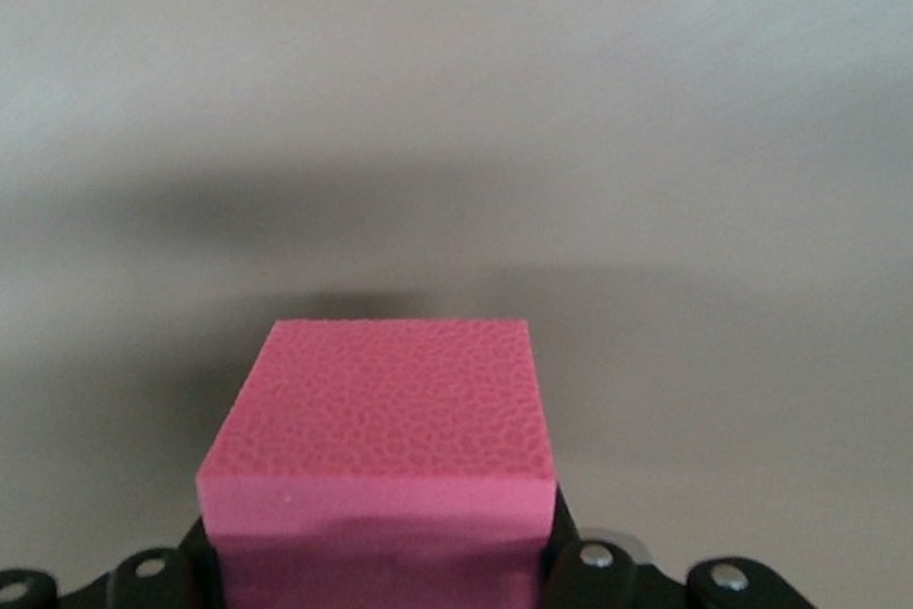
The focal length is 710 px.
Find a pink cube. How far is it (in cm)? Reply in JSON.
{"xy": [376, 474], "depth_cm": 11.5}
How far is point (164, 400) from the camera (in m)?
0.269
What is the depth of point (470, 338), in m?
0.164
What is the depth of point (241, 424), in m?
0.129
